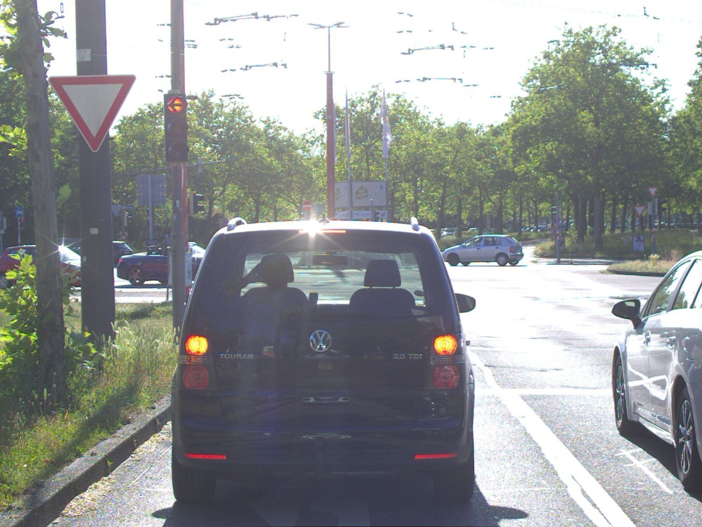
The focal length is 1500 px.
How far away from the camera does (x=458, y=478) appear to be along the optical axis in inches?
324

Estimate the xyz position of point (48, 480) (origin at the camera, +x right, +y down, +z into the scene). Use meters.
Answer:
(-1.73, 1.23, 8.63)

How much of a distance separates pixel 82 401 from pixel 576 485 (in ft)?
14.8

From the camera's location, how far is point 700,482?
8915 millimetres

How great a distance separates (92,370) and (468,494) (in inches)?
183

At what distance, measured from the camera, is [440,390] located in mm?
8022

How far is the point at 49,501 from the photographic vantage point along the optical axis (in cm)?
811

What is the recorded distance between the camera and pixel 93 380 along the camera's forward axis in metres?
12.1

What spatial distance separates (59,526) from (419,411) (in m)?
1.98

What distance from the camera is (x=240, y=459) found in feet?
26.2

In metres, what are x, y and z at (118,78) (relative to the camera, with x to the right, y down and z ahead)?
(-2.25, -1.77, 14.55)

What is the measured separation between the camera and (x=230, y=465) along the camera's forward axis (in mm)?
7996

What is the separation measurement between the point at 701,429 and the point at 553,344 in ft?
43.8

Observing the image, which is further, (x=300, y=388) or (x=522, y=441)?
(x=522, y=441)

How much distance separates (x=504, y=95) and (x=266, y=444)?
33.5 m

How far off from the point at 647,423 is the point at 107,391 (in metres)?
4.66

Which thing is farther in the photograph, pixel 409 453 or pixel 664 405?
pixel 664 405

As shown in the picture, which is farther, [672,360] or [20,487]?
[672,360]

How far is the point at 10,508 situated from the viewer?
25.5ft

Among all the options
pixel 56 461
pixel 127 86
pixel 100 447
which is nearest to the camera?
pixel 56 461

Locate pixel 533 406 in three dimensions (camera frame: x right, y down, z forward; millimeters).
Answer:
(1681, 1309, 13857)

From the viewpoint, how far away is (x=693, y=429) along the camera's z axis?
927cm

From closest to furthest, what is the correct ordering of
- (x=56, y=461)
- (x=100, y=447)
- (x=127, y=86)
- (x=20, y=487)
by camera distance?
(x=20, y=487)
(x=56, y=461)
(x=100, y=447)
(x=127, y=86)
